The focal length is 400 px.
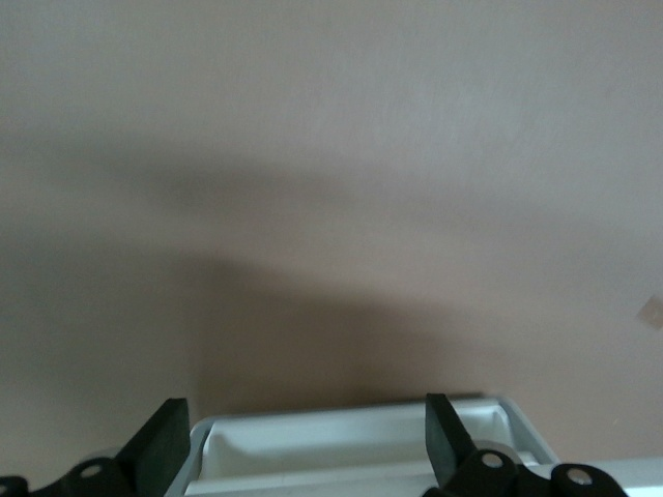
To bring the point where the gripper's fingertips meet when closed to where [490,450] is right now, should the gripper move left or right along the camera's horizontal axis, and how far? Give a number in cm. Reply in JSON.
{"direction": "right", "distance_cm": 5.4}

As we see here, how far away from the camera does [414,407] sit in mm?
355

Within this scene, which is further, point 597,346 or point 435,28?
point 597,346

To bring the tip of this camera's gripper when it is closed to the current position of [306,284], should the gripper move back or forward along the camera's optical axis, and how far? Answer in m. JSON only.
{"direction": "forward", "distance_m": 0.162}

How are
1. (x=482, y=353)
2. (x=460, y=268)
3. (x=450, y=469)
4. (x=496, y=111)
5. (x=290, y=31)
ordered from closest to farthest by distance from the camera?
1. (x=450, y=469)
2. (x=290, y=31)
3. (x=496, y=111)
4. (x=460, y=268)
5. (x=482, y=353)

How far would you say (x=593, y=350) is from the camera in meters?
0.358

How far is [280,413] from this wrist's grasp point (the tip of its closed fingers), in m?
0.215

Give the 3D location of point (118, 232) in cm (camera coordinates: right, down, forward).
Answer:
(-16.6, -1.6, 30.6)

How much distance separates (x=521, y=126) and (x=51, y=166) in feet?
1.142

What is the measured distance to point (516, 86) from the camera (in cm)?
29.1

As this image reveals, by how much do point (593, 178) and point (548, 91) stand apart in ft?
0.257

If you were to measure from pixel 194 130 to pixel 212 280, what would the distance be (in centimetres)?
11.5

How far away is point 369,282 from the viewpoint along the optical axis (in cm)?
32.9

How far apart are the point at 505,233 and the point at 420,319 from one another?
0.099 meters

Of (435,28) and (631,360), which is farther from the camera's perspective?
(631,360)

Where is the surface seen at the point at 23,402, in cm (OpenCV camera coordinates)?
(-26.9, 12.9, 34.4)

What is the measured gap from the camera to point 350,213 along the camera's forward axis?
31.2 cm

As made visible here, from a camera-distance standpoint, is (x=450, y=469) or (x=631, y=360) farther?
(x=631, y=360)

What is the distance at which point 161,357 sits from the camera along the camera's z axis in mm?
339

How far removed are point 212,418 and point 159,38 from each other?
0.306 meters

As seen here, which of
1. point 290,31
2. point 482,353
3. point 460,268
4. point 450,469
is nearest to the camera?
point 450,469

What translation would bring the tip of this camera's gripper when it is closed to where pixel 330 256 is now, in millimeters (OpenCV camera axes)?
(7, -60, 156)

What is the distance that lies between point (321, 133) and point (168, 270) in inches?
6.33

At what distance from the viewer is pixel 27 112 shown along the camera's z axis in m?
0.278

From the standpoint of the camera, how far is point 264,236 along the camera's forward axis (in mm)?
313

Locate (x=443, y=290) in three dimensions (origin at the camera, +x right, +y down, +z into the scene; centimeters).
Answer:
(9.1, 3.1, 33.4)

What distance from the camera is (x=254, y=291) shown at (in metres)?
0.326
